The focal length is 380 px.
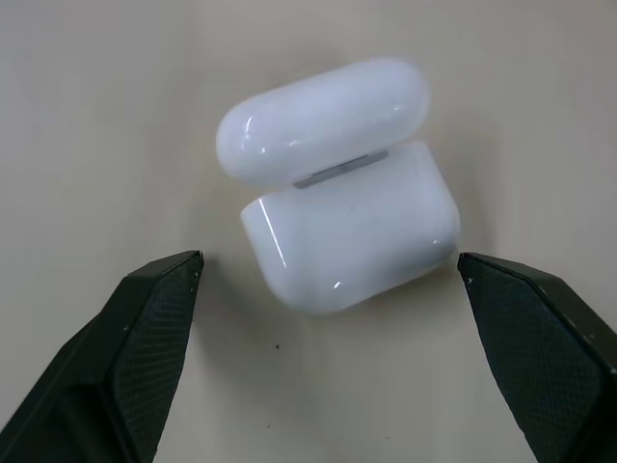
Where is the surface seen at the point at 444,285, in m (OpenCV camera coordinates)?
(0.037, 0.014, 0.102)

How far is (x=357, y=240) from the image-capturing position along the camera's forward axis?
0.277 ft

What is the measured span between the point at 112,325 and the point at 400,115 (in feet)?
0.216

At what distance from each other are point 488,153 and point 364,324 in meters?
0.059

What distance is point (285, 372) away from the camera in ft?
0.313

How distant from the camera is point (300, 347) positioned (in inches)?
3.82

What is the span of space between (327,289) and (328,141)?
0.104 ft

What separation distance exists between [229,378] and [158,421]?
2.5 centimetres

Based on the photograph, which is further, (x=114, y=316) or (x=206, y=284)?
(x=206, y=284)

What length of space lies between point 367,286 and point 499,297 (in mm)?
28

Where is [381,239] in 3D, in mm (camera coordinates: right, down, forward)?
(16, 1, 85)

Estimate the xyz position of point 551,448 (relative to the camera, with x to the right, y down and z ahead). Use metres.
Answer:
(0.043, 0.038, 0.067)

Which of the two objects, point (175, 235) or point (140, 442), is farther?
point (175, 235)

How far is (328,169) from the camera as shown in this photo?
0.085 metres

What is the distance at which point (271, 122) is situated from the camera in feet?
0.242

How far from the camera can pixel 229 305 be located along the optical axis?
9.9 cm

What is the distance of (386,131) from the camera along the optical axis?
78mm

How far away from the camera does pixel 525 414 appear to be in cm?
7.3

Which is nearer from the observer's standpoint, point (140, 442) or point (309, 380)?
point (140, 442)

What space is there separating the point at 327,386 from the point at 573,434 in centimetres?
5.1

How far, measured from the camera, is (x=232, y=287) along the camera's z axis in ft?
0.328
